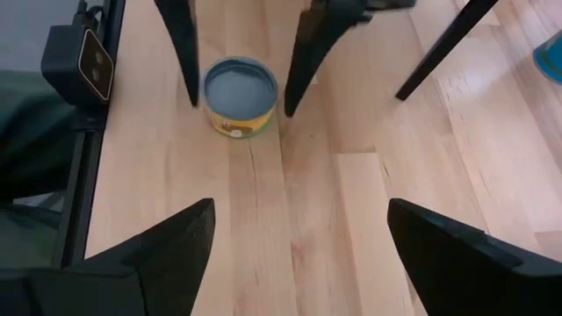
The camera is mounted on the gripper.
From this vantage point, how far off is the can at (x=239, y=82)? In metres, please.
0.241 m
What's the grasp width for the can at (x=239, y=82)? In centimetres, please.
5.8 cm
